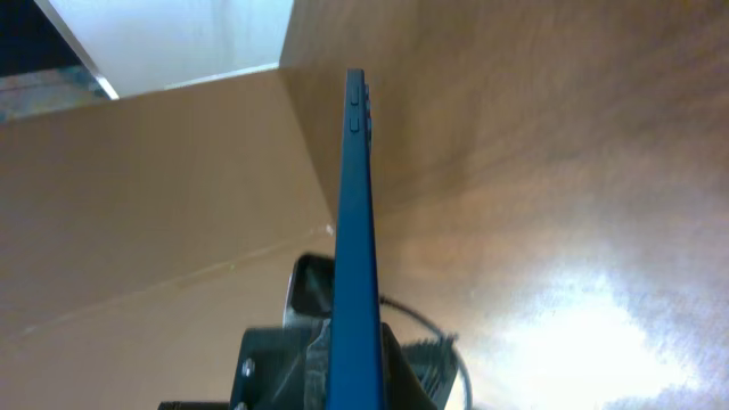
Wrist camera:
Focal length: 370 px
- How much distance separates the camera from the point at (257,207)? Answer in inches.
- approximately 34.3 in
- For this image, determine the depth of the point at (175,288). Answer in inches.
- approximately 31.8 in
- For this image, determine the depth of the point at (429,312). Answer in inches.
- approximately 22.1 in
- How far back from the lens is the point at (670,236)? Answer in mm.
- approximately 227 mm
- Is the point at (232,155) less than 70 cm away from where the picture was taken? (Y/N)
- N
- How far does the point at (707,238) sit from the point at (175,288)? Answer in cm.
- approximately 86.8 cm
